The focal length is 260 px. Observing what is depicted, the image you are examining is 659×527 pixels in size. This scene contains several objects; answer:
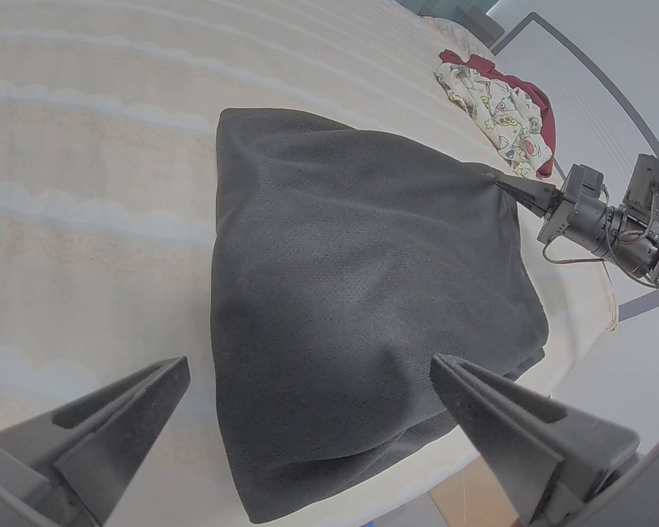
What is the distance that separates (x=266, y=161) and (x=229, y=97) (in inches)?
3.19

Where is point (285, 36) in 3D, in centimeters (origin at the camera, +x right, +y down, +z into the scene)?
(-4.7, -25.9, 23.4)

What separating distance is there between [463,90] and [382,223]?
0.463 metres

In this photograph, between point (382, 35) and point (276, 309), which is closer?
point (276, 309)

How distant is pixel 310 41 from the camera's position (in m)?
0.255

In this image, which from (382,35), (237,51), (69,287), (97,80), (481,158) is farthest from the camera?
(382,35)

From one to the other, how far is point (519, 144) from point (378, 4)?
2.030 feet

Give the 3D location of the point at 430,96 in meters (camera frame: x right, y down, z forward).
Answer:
(0.172, -0.270, 0.372)

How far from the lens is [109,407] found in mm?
52

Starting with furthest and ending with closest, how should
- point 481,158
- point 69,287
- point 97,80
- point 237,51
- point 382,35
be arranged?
point 382,35 → point 481,158 → point 237,51 → point 97,80 → point 69,287

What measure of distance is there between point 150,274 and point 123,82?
0.461ft

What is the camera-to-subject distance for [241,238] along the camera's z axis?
0.368ft

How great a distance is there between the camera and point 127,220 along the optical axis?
10.3 cm

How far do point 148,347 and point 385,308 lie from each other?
11.2 centimetres

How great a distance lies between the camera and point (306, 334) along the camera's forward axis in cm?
10.7

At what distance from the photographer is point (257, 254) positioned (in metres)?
0.111

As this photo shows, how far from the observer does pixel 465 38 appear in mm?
845

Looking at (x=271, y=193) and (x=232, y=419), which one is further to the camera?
(x=271, y=193)

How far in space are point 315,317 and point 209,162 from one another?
10.7 centimetres

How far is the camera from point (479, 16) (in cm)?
106.7

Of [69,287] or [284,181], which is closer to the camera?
[69,287]

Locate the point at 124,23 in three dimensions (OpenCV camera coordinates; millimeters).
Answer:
(-177, -206, 131)

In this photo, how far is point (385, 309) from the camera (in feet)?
0.449
